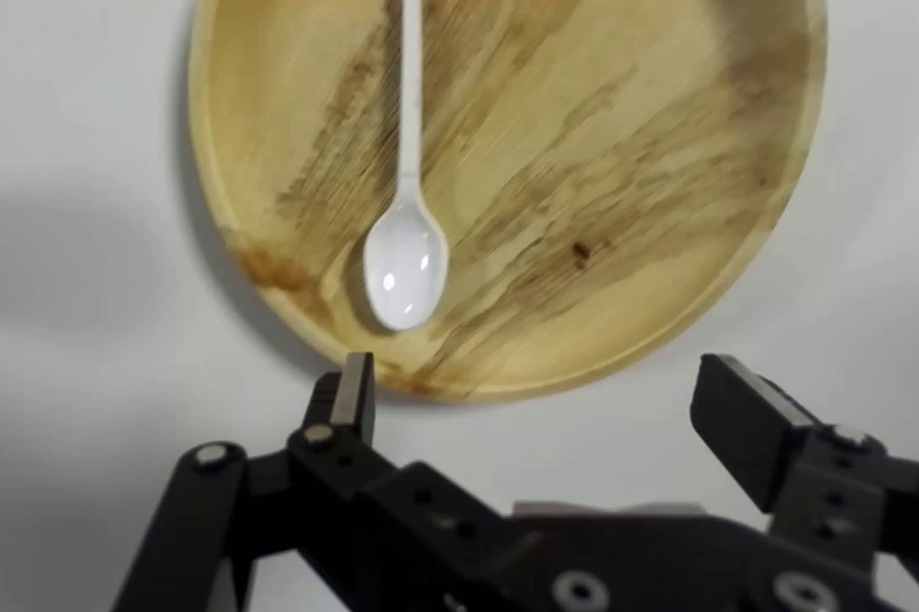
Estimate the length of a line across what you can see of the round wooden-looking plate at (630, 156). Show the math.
Actual size ≈ 24.9 cm
Edges: (205, 198), (789, 198)
Apparent size = 789 - 205 = 584 px
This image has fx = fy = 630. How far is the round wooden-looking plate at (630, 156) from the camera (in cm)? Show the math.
Distance = focal length · actual size / apparent size = 630 · 24.9 / 584 = 26.9 cm
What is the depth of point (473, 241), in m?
0.297
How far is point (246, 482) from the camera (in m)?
0.105
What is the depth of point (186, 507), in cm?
9.6
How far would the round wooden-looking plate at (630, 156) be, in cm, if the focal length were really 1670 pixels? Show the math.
Distance = focal length · actual size / apparent size = 1670 · 24.9 / 584 = 71.2 cm
